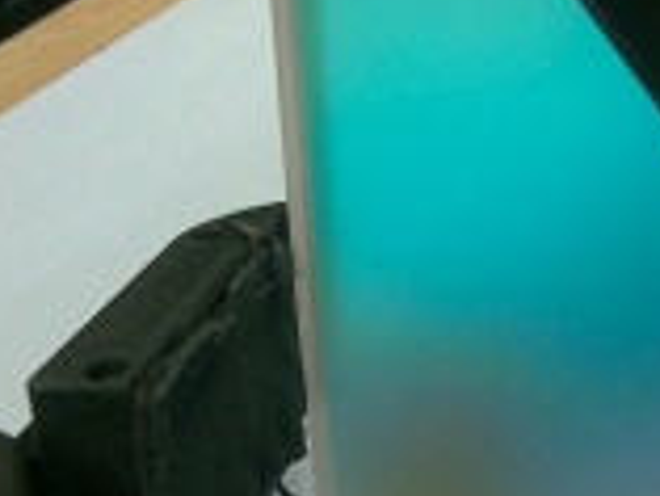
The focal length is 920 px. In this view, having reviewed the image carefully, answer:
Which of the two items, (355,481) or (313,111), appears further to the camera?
(355,481)

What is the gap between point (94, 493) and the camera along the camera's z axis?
2.95 inches

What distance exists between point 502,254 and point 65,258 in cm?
25.9

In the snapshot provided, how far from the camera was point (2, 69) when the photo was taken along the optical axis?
48.3 centimetres

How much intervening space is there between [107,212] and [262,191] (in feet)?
0.187

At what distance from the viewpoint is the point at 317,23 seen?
8.8 centimetres

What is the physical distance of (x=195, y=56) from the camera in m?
0.399

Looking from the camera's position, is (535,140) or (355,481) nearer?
(535,140)

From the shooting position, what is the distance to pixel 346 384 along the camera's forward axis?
108mm

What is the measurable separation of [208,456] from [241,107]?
293 millimetres

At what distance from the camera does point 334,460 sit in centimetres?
11.7

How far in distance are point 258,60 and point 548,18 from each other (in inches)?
12.13

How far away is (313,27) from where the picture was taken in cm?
8.9

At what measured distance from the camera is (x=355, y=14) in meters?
0.087

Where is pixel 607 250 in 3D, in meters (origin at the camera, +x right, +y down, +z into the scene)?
(0.030, 0.000, 0.095)

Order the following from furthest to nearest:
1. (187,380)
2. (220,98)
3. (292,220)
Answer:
(220,98) > (292,220) > (187,380)

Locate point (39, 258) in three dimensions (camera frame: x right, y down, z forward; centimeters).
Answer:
(-9.5, 0.3, 33.8)

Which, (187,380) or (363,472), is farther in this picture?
(363,472)

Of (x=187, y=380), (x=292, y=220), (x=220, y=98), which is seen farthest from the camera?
(x=220, y=98)

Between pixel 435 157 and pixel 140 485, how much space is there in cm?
4.1

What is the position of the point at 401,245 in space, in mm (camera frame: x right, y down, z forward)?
(8, 0, 97)

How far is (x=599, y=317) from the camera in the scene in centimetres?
10.1

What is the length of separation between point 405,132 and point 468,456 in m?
0.047
